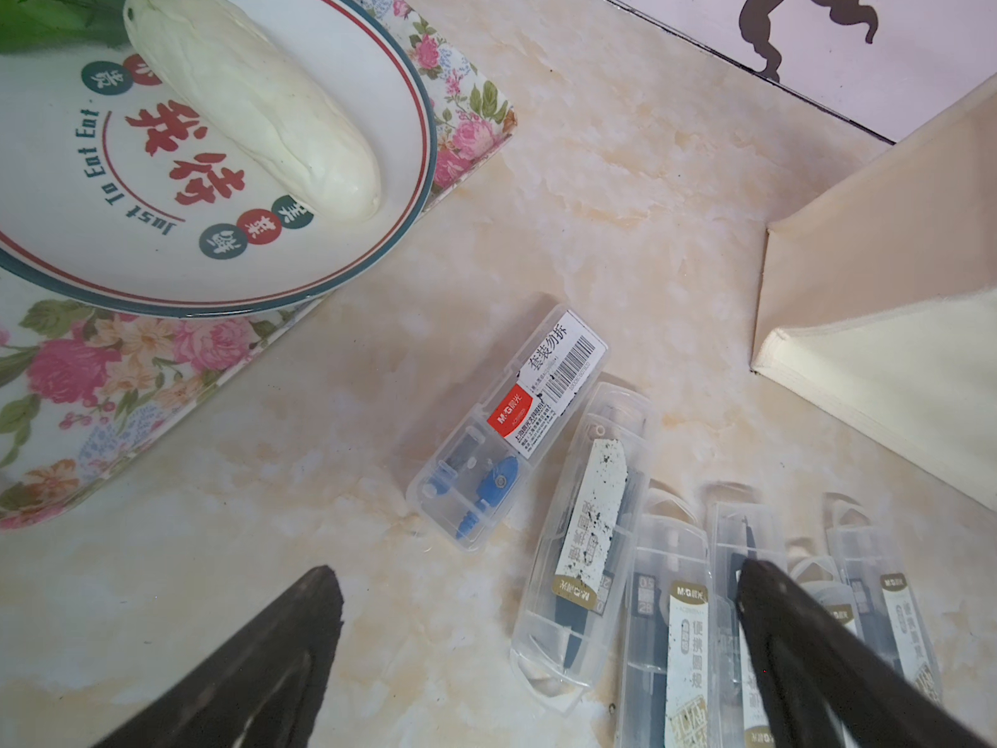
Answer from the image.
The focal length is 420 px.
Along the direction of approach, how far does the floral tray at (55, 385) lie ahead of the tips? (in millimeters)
79 mm
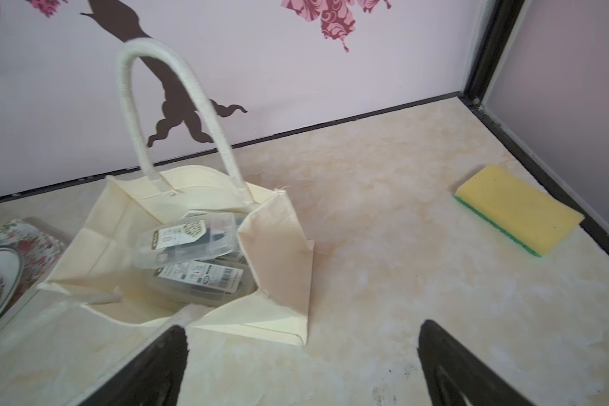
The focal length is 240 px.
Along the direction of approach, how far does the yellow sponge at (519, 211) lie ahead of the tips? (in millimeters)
209 mm
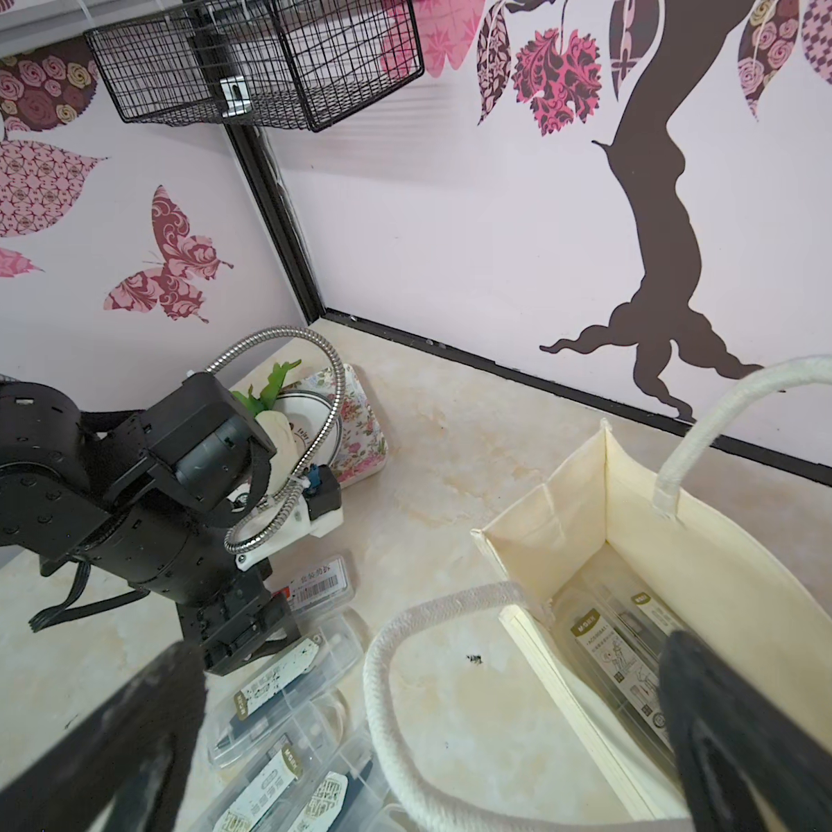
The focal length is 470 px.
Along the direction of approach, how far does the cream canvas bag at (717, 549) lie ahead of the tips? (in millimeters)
146 mm
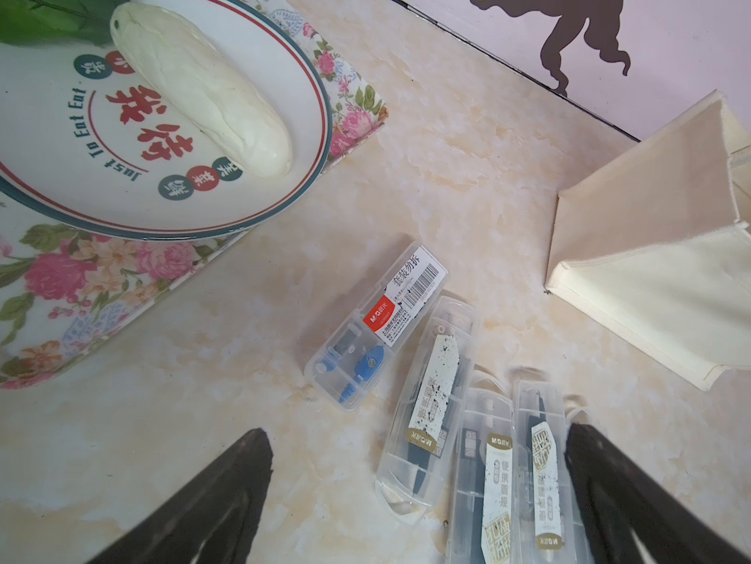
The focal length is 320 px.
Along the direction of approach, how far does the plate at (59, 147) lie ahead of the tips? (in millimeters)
130 mm
